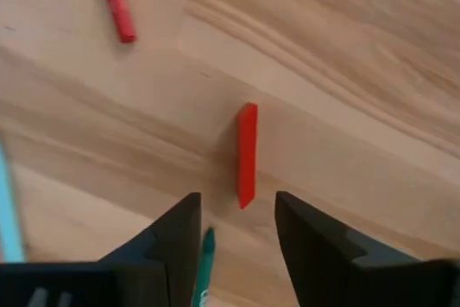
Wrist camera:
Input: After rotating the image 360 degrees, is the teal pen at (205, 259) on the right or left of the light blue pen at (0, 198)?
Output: right
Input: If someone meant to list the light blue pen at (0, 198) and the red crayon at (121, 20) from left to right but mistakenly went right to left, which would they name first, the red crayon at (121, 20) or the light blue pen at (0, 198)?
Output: the red crayon
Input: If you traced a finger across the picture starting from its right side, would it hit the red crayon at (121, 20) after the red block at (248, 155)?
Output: yes
